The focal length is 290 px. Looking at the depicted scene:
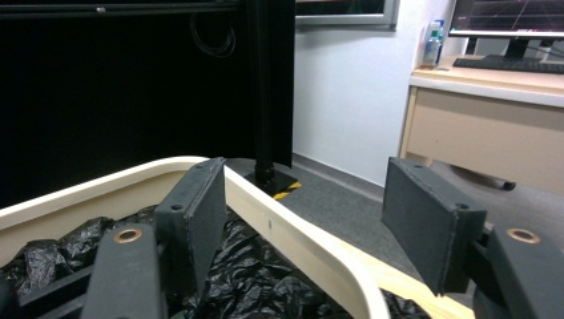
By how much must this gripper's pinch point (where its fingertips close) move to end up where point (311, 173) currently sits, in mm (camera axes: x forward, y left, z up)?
(1839, -198, -90)

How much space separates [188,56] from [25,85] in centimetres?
64.2

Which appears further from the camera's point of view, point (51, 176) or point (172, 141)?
point (172, 141)

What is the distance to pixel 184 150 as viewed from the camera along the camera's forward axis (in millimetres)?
1572

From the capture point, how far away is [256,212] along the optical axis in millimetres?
167

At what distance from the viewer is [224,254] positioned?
171mm

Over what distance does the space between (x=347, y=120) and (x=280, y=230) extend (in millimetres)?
1578

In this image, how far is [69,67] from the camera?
107.3 cm

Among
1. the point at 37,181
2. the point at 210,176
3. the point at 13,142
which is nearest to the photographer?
the point at 210,176

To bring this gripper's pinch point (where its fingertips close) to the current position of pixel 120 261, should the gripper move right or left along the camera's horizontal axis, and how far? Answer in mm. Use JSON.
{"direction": "left", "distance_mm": 41}

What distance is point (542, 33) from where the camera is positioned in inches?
49.80

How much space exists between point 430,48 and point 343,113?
0.539m

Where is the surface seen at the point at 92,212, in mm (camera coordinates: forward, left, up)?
(171, 113, -32)

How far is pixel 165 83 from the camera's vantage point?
1.368m

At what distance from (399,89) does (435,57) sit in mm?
201

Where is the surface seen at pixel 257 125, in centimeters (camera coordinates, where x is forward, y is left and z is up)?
(172.0, 14.1, 19.9)

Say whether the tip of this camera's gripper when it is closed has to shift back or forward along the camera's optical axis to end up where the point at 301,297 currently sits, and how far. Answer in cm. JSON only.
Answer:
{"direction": "forward", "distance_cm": 3.0}

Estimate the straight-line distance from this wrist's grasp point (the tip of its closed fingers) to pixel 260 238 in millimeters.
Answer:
77

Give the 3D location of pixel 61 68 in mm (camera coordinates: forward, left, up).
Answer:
(1057, 809, 335)

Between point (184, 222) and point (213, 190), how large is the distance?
0.066ft

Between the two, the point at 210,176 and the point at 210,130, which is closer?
the point at 210,176

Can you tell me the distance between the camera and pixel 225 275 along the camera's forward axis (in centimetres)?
16.1

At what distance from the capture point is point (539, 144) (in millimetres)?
1105

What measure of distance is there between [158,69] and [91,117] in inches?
13.98

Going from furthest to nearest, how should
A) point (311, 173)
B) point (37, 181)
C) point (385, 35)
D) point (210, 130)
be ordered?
point (311, 173) → point (210, 130) → point (385, 35) → point (37, 181)

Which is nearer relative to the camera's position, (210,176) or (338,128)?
(210,176)

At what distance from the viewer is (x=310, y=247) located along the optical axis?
0.133m
